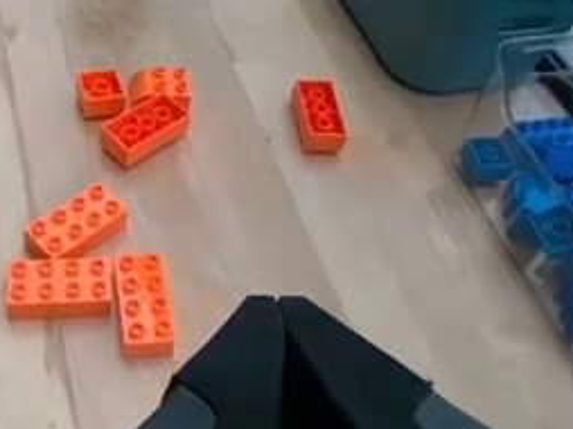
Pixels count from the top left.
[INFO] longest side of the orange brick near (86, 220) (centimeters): 6.8
